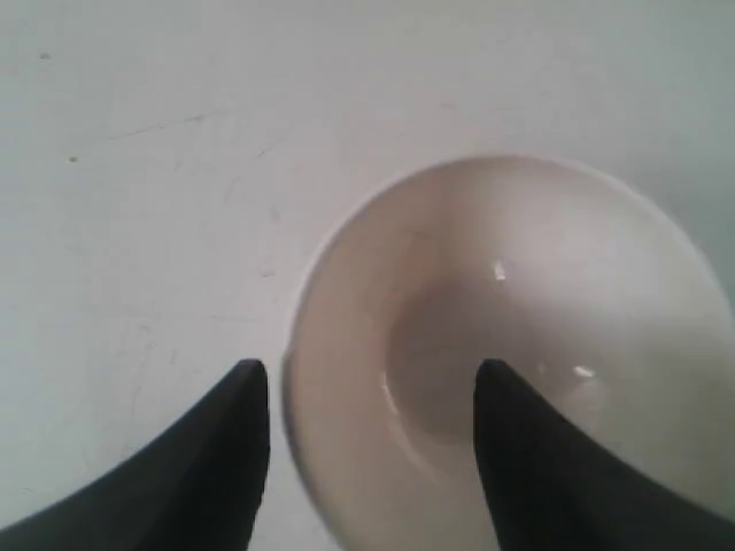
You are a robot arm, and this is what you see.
Does the point at x=294, y=111 lie farther from the camera than the point at x=149, y=432? -> Yes
What's the range from the camera to the point at x=511, y=148? (Unit: cm) Reply in plain English. -> 21.5 centimetres from the camera.
Let me know the depth of the point at x=48, y=258. (Unit: cm) Reply in plain English. -> It's 16.5 centimetres away.
the point at x=53, y=176 vs the point at x=602, y=30, which is further away
Reply in plain English. -> The point at x=602, y=30 is farther.
What distance is the point at x=732, y=77 from the camera at? (Unit: cm) Reply in plain English. -> About 25.2 centimetres.
